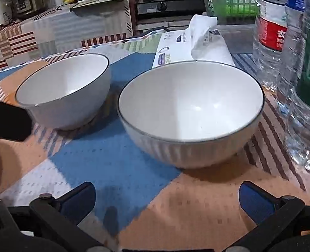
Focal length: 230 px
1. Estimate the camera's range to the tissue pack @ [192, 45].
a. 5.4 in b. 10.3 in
b
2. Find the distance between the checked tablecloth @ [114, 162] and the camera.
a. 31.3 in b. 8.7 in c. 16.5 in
b
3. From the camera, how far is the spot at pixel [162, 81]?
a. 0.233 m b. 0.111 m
a
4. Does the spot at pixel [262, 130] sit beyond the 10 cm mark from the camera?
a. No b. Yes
b
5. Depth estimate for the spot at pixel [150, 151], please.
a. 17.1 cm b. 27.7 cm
a
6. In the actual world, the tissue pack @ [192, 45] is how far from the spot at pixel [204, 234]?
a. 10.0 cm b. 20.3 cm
b
